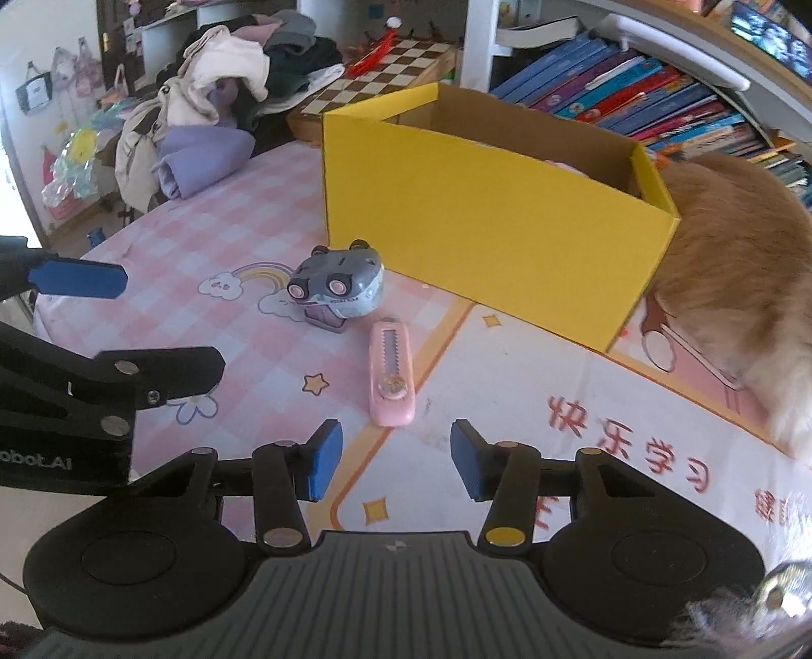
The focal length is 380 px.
Input: Taking depth into account, what's the distance between the cardboard box seen at (548, 246) and the pink utility knife seen at (393, 399), in cm? Round it.
Output: approx 13 cm
Input: Could you tell me the width of the pink utility knife seen at (393, 399), in cm? Round it.
Output: Around 2 cm across.
Input: Give me the range from the camera to the pink utility knife seen at (393, 399). (in cm) Round it.
Output: Roughly 20 cm.
